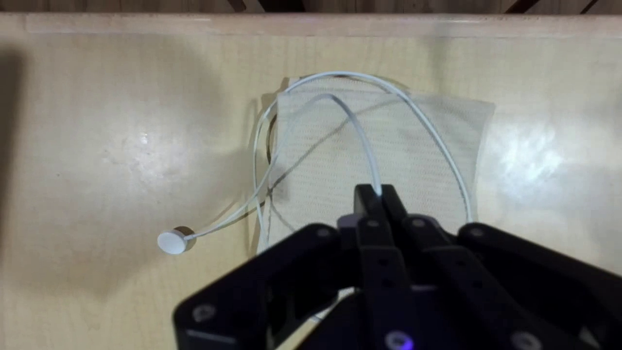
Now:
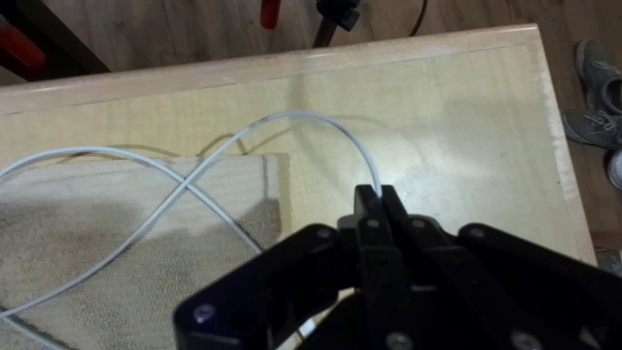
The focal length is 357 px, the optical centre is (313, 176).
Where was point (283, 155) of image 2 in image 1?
[492, 103]
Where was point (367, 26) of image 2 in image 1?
out of view
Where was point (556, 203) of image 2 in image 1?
out of view
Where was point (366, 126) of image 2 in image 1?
[575, 92]
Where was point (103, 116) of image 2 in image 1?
[364, 46]
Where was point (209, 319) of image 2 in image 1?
on the gripper
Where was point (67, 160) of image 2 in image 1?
[336, 75]
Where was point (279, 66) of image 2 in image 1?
[511, 25]
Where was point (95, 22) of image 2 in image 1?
out of view
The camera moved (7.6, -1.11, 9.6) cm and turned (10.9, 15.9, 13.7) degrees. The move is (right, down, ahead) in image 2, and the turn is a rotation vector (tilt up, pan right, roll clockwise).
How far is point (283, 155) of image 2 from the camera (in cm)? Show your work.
Match in image 1: (492, 103)
Lens distortion: small
With the camera's turn undone = (492, 103) rotated by (-10.9, -15.9, -13.7) degrees = (367, 150)
Shift in x = 367 - 283 = 84 px
Pixels from centre = 367 - 313 = 54 px
Depth = (focal length · move right - pixels from centre · move ahead) / shift = (357 · 7.6 - 54 · 9.6) / 84 = (2713.2 - 518.4) / 84 = 2194.8 / 84 = 26.1 cm
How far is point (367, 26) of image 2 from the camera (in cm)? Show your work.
Match in image 1: out of view, so can't triangulate
Depth ≈ 107.1 cm
